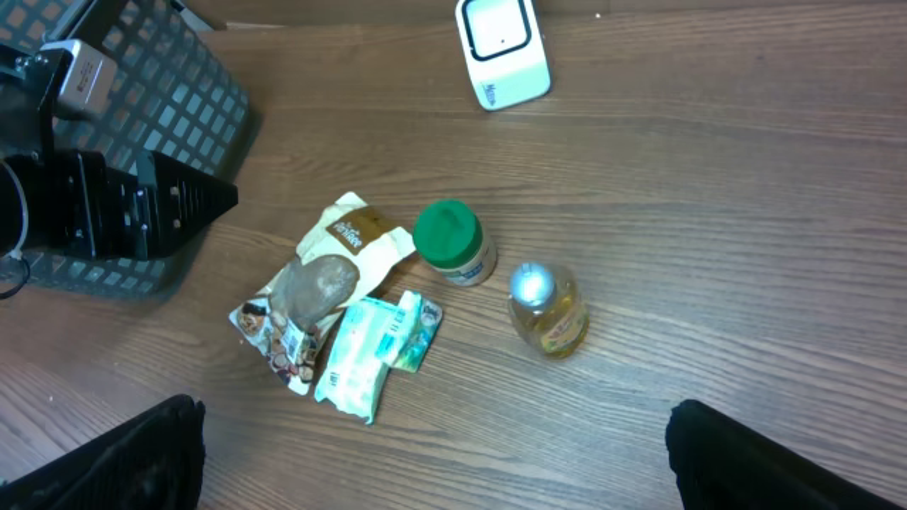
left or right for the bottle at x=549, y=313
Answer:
Right, judging by the image.
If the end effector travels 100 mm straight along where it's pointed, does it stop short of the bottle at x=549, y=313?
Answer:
yes
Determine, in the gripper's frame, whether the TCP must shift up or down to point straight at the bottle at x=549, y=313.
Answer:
The gripper should go down.
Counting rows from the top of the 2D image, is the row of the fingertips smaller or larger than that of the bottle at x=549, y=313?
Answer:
The row number is larger for the fingertips.
